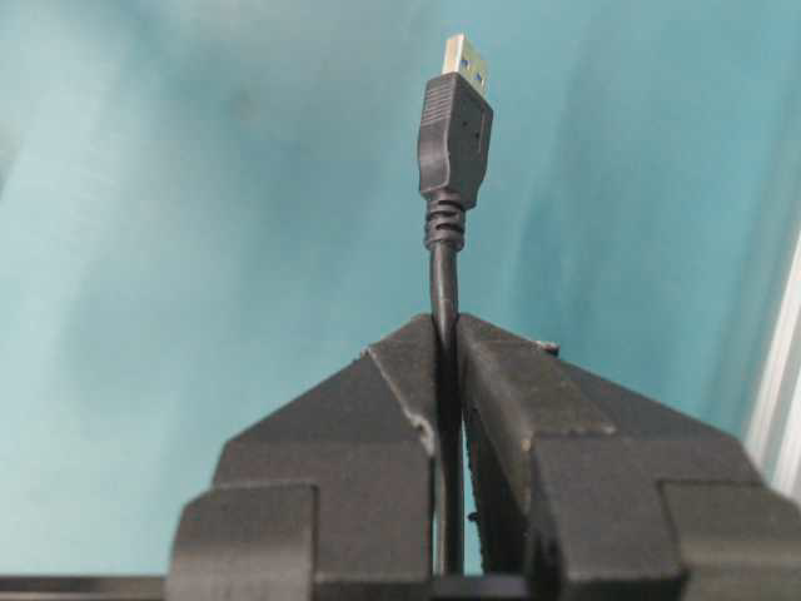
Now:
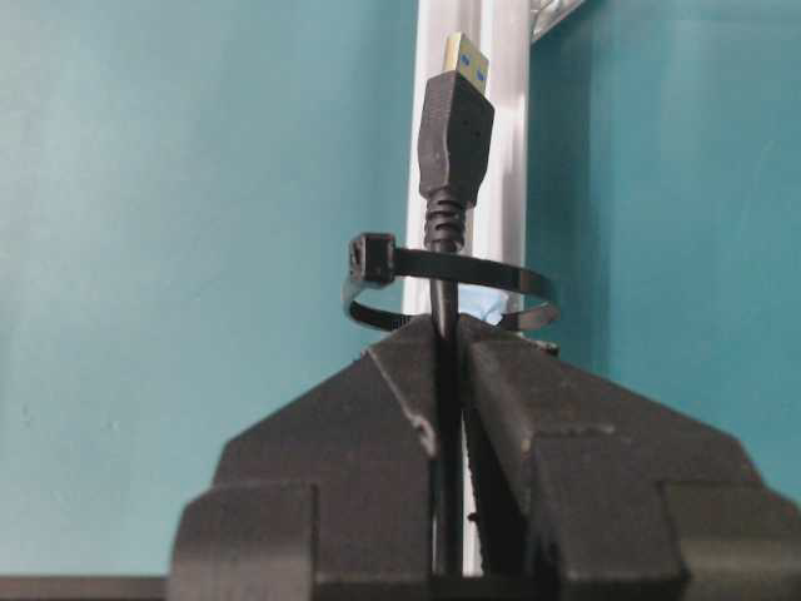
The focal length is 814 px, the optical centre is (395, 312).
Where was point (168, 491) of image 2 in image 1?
[539, 264]
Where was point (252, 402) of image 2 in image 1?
[637, 199]
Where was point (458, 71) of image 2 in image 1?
moved
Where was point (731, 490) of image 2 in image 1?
on the gripper
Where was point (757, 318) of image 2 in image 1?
out of view
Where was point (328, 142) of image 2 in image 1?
out of view
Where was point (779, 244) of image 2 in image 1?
out of view
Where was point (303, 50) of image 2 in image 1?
out of view
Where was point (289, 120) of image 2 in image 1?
out of view
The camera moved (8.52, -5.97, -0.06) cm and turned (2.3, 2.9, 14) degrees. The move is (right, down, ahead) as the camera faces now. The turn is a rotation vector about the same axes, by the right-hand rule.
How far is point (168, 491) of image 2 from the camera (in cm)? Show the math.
Match in image 1: (539, 264)
Lens distortion: small
With the camera's turn undone = (539, 264) rotated by (-2.3, -2.9, -14) degrees = (485, 269)
Shift in x = 485 - 168 = 317 px
Pixels from centre = 485 - 395 = 90 px
Depth = (focal length * move right - pixels from centre * move ahead) / shift = (814 * 8.52 - 90 * (-0.06)) / 317 = (6935.28 - (-5.4)) / 317 = 6940.68 / 317 = 21.9 cm
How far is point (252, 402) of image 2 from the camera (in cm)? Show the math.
Match in image 1: (637, 199)
Lens distortion: small
With the camera's turn undone = (637, 199) rotated by (-2.3, -2.9, -14) degrees = (562, 184)
Shift in x = 562 - 252 = 310 px
Pixels from centre = 562 - 395 = 167 px
Depth = (focal length * move right - pixels from centre * move ahead) / shift = (814 * 8.52 - 167 * (-0.06)) / 310 = (6935.28 - (-10.02)) / 310 = 6945.3 / 310 = 22.4 cm
